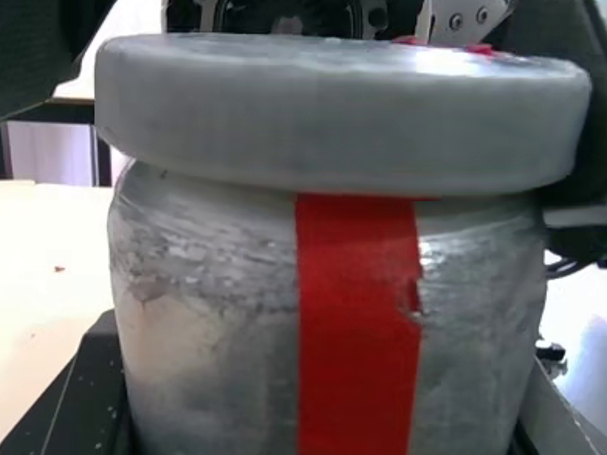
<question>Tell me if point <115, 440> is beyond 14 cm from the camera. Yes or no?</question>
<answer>no</answer>
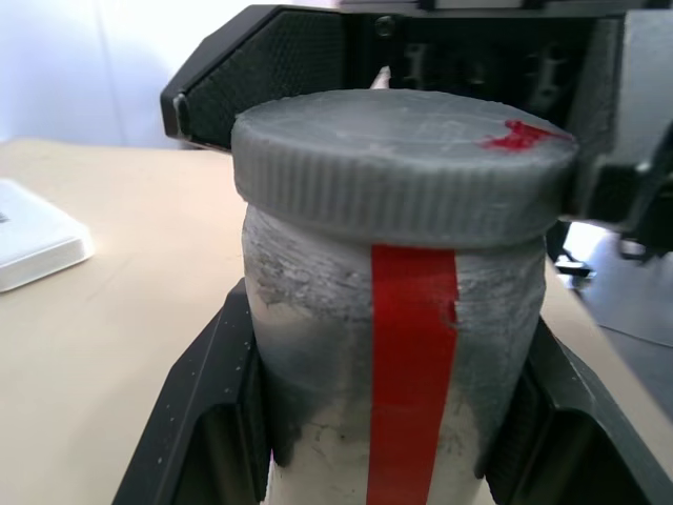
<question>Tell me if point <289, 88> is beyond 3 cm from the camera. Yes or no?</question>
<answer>yes</answer>
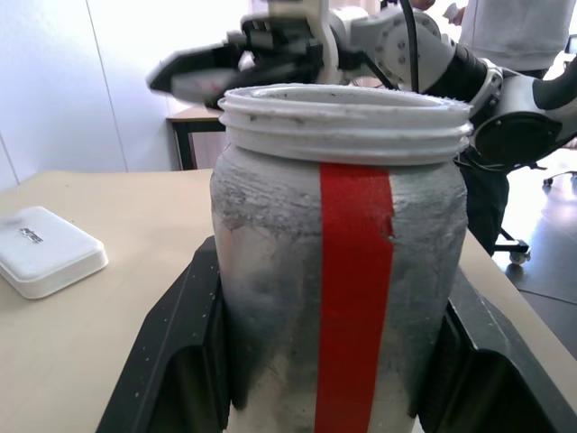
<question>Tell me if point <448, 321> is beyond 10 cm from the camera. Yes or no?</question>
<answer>no</answer>
